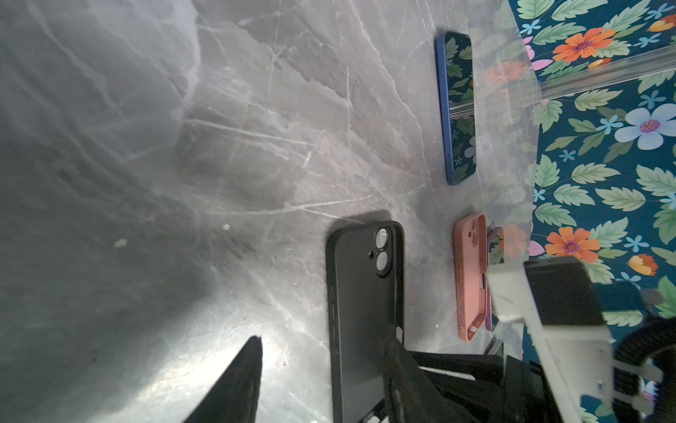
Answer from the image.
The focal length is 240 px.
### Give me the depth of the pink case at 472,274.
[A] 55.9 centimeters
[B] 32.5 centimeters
[B] 32.5 centimeters

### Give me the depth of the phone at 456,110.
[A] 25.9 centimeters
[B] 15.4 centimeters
[A] 25.9 centimeters

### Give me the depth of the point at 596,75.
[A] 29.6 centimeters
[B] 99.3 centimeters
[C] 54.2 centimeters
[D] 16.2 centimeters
[C] 54.2 centimeters

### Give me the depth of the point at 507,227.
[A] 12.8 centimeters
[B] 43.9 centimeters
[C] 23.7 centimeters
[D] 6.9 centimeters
[B] 43.9 centimeters

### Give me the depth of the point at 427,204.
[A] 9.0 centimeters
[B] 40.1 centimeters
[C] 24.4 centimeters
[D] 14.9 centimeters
[C] 24.4 centimeters

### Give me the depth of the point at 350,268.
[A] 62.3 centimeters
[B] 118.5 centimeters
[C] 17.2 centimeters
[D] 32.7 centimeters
[C] 17.2 centimeters

